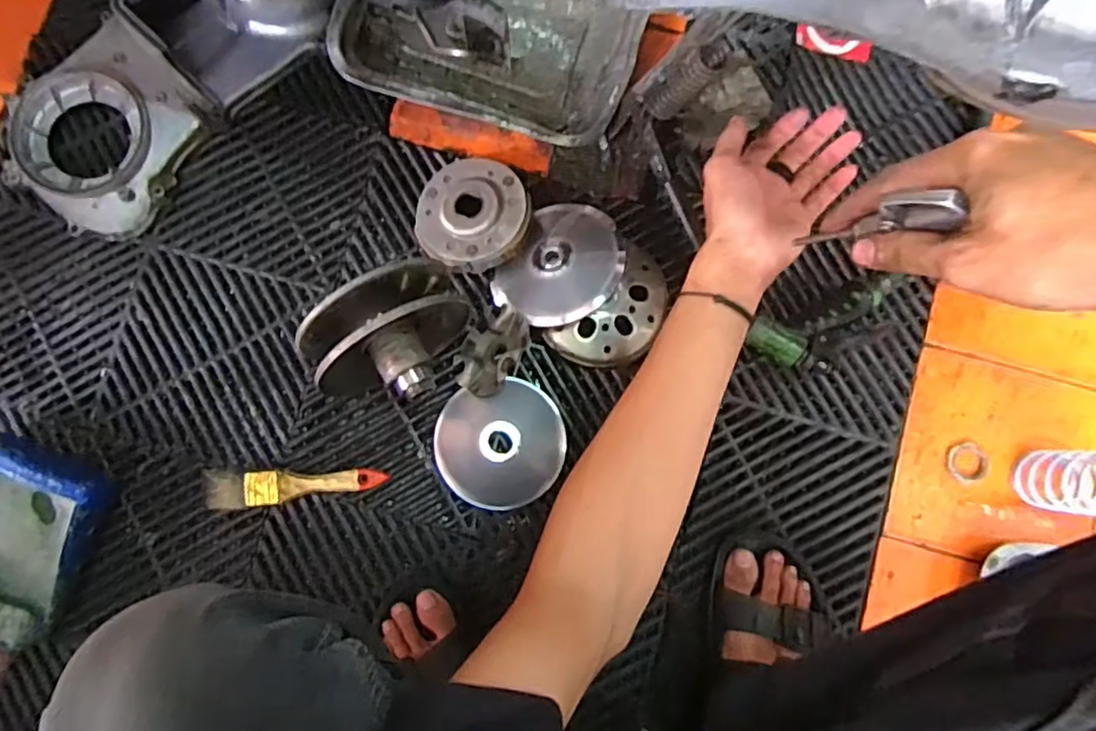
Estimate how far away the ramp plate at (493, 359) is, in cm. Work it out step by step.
Opposite edges: (516, 311), (464, 389)
Physical span: about 9.3 cm
Span in pixels = sqrt((516 - 464)^2 + (389 - 311)^2) = 94 px
Focal length: about 660 px
Depth = focal length * physical span / span in pixels = 660 * 9.3 / 94 = 65.3 cm
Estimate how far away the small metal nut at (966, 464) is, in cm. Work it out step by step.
Opposite edges: (945, 462), (988, 462)
Physical span: about 4.3 cm
Span in pixels = 988 - 945 = 43 px
Depth = focal length * physical span / span in pixels = 660 * 4.3 / 43 = 66.0 cm
